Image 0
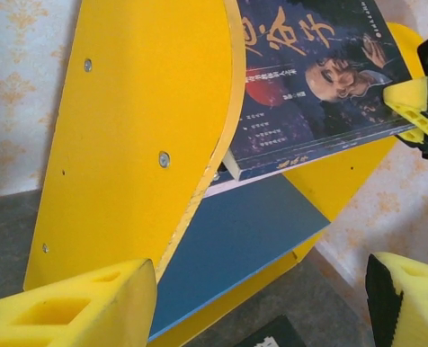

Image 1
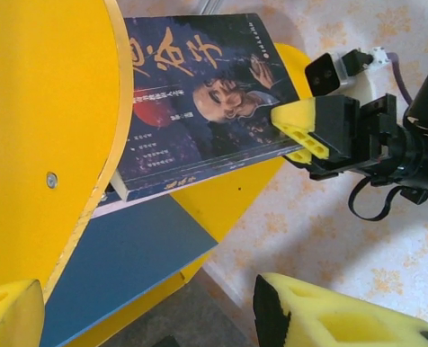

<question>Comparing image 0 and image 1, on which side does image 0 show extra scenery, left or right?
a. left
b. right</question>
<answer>a.</answer>
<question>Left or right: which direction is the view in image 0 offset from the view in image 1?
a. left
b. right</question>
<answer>a.</answer>
